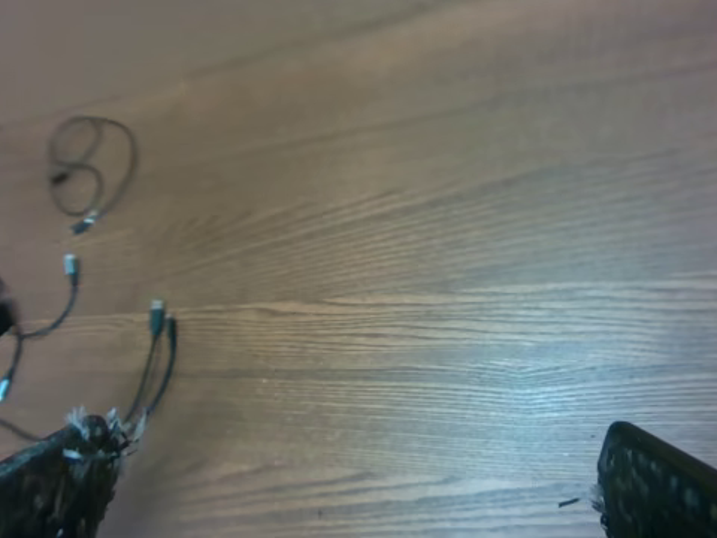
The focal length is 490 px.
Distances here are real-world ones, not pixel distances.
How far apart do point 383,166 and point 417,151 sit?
41 mm

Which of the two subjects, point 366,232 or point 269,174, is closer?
point 366,232

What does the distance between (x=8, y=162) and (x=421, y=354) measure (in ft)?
2.732

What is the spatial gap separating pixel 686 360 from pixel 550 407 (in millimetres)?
108

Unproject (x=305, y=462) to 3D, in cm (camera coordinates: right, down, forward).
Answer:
(-4.9, 18.0, 45.3)

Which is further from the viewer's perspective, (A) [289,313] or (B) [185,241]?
(B) [185,241]

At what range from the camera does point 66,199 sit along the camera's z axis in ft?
2.445

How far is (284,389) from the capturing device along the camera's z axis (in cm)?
48.8

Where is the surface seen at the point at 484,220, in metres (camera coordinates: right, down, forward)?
(0.123, -0.047, 0.471)

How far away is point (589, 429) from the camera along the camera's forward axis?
0.375 meters

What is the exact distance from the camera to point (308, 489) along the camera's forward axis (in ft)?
1.455

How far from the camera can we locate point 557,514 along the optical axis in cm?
36.3

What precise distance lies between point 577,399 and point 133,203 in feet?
1.988

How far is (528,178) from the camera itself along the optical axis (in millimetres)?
469

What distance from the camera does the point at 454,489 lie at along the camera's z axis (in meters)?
0.397

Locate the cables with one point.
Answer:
(159, 320)

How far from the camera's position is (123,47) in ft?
2.306

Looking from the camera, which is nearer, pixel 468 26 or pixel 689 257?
pixel 689 257
